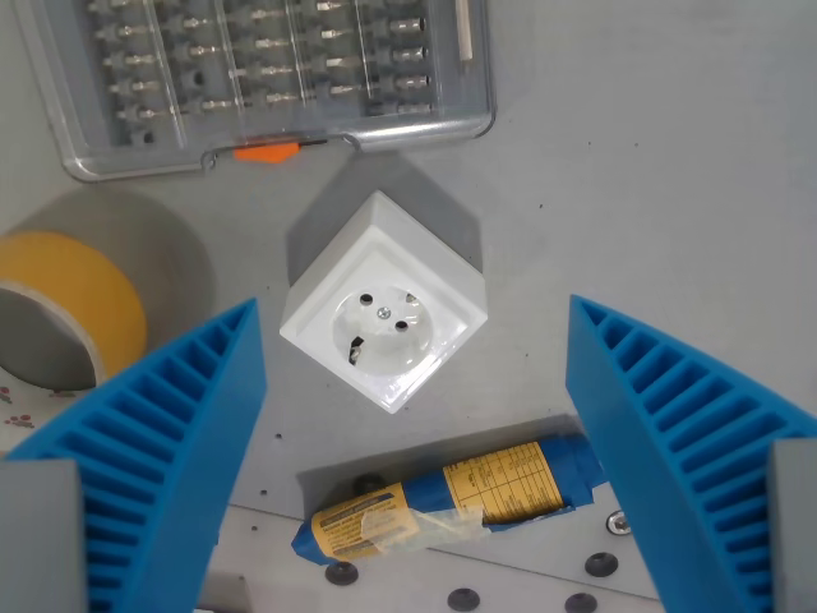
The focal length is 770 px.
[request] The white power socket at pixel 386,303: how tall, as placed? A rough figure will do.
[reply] 0.05 metres
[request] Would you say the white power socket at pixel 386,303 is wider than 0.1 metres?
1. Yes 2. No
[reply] 2.
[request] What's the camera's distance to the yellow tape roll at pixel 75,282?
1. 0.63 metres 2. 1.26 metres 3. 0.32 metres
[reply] 3.
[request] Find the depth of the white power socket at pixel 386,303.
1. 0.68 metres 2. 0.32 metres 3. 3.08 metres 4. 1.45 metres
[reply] 2.
